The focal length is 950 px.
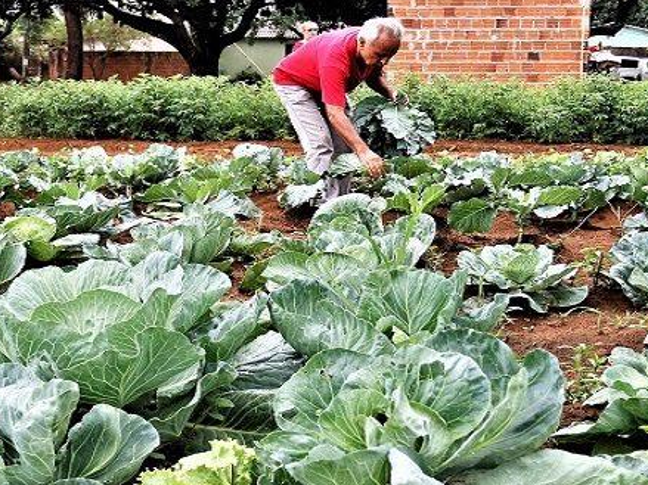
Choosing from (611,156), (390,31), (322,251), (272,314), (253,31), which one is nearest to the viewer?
(272,314)

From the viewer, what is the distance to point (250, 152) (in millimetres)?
7596

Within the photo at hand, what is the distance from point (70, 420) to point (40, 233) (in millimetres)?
2164

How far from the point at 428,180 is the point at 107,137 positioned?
26.3 feet

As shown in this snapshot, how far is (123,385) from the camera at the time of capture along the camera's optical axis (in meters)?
2.11

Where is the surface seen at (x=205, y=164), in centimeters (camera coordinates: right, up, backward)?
(-94, 62, -764)

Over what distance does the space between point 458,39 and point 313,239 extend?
10.3 meters

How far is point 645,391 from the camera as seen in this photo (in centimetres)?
212

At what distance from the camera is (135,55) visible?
48.6 m

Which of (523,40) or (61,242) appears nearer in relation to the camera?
(61,242)

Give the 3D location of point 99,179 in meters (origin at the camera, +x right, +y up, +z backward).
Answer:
(-1.45, 0.41, -6.24)

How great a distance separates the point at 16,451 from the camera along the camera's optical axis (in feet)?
6.67

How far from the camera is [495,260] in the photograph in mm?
3727

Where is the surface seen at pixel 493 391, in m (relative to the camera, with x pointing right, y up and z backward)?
(0.35, -0.31, -1.96)

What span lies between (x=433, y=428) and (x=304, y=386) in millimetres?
327

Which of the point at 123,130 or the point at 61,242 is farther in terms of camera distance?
the point at 123,130

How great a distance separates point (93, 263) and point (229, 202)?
2.19 meters

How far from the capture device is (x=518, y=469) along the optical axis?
1.92m

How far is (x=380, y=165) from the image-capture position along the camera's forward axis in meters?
5.81

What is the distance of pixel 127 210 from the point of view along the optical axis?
216 inches

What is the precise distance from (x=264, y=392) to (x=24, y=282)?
0.77 metres

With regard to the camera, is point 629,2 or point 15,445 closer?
point 15,445

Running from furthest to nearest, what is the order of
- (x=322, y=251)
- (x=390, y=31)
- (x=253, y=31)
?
(x=253, y=31)
(x=390, y=31)
(x=322, y=251)
